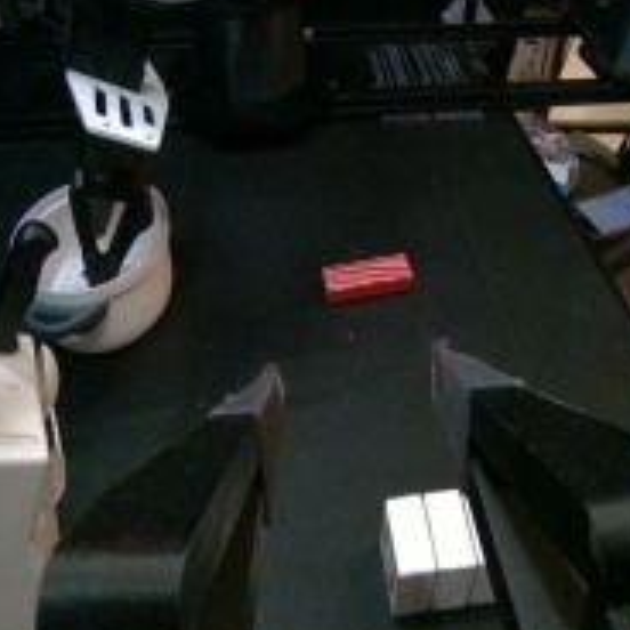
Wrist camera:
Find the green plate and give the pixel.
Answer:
No green plate visible.
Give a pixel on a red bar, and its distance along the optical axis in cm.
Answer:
x=368, y=279, 46.9 centimetres
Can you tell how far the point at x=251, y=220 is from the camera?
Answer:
About 53.4 centimetres.
